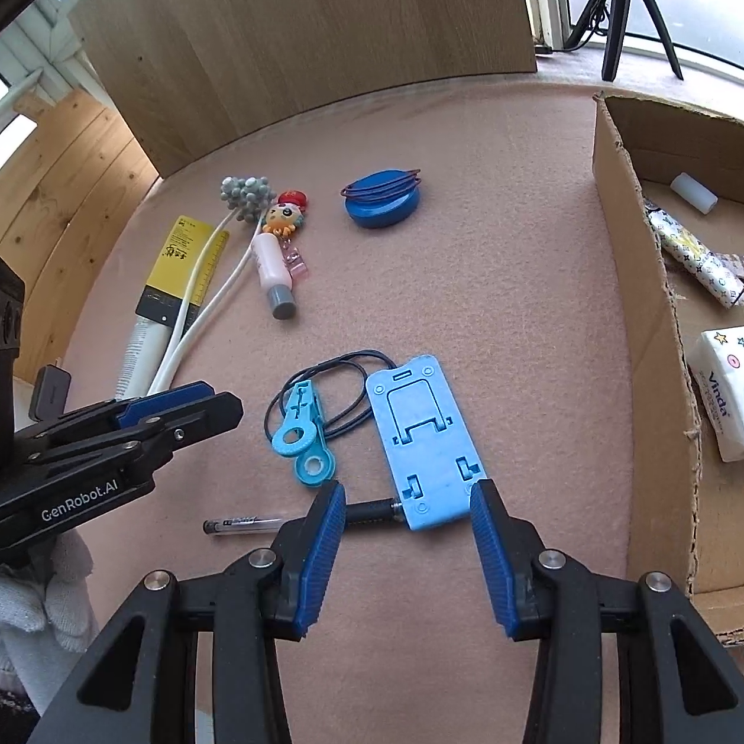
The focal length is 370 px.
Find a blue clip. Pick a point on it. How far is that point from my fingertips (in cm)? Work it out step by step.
Where the fingertips would meet: pixel (409, 494), depth ≈ 12.9 cm
Blue clip: pixel (298, 439), depth ≈ 14.7 cm
Ahead = object depth - fingertip depth = 14.7 - 12.9 = 1.8 cm
Right of the fingertips ≈ -4.6 cm
Down from the fingertips ≈ -1.7 cm
Total distance = √(ahead² + right² + down²) = √(1.8² + (-4.6)² + (-1.7)²) = 5.2 cm
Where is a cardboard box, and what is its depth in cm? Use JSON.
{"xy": [693, 530], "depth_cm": 6.7}
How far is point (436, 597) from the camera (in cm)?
13.9
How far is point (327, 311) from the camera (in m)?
0.20
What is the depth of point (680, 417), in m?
0.08
